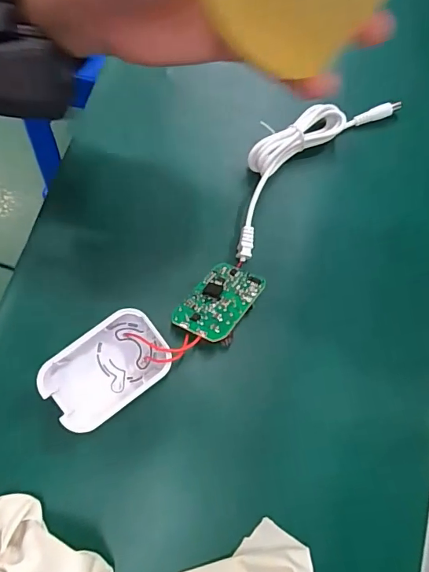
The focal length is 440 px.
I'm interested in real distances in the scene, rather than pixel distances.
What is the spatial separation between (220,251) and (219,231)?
1.4 cm

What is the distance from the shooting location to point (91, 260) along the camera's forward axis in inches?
12.04

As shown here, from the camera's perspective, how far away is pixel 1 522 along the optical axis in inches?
9.69

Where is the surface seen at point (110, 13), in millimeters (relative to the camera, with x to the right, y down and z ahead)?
(-48, -126, 206)

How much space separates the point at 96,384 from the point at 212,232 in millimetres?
132

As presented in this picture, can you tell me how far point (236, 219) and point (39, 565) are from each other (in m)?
0.239

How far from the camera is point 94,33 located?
0.216 metres

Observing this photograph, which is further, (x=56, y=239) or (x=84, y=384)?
(x=56, y=239)

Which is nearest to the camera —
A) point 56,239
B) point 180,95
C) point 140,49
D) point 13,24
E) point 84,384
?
point 13,24

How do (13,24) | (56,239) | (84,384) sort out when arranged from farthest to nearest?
(56,239) → (84,384) → (13,24)

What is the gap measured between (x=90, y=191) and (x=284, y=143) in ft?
0.460

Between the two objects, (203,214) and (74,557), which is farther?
(203,214)

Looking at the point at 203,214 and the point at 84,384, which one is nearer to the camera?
the point at 84,384

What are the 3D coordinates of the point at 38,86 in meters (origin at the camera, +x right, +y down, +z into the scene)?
(-0.081, -0.091, 0.204)

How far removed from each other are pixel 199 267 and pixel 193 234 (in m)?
0.024

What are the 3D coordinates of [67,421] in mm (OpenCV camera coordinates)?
(-81, 75, 246)

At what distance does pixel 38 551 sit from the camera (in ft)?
0.760

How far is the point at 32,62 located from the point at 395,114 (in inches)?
10.54

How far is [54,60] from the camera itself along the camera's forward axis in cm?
20.2

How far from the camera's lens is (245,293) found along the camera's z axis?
279 mm

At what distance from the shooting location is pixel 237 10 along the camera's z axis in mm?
178

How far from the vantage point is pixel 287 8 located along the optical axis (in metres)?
0.174

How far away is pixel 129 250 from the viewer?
0.310m
